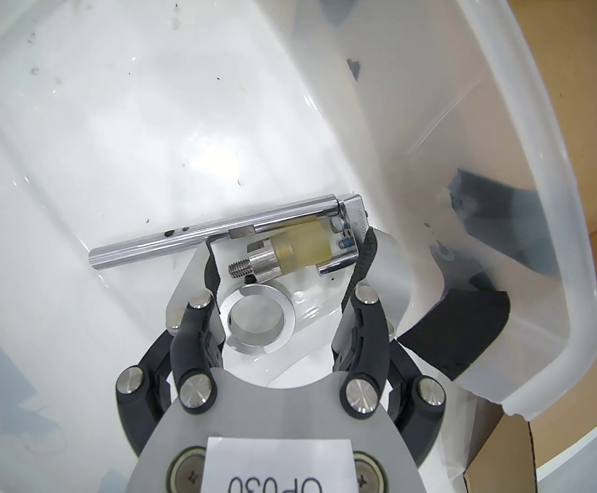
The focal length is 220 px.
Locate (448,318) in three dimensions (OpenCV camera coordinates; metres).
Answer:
(0.078, 0.039, 0.106)

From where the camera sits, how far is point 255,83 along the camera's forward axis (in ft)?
0.44

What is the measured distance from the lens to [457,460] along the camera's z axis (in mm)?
211

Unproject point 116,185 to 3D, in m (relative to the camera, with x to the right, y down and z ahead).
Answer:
(-0.110, -0.034, 0.140)

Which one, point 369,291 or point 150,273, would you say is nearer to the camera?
point 369,291

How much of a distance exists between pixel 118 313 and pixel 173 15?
0.641 feet

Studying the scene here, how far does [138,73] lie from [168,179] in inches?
2.53

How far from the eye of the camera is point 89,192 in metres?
0.14

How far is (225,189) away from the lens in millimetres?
145

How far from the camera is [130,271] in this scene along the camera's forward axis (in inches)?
5.95

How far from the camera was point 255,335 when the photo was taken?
16.7cm

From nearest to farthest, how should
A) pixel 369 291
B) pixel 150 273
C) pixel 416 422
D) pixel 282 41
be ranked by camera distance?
pixel 416 422
pixel 369 291
pixel 282 41
pixel 150 273

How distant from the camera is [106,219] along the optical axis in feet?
0.47

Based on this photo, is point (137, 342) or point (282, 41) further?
point (137, 342)

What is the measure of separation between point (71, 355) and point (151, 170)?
155mm

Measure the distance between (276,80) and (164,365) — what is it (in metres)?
0.16

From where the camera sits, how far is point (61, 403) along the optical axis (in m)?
0.17

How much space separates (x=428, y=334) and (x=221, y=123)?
6.49 inches

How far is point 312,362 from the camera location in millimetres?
175

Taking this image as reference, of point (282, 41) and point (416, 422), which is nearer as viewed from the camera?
point (416, 422)

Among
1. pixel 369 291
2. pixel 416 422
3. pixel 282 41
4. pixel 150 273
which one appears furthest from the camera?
pixel 150 273

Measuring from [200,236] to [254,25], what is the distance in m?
0.13

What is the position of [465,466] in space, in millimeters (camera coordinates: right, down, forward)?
(193, 247, 213)
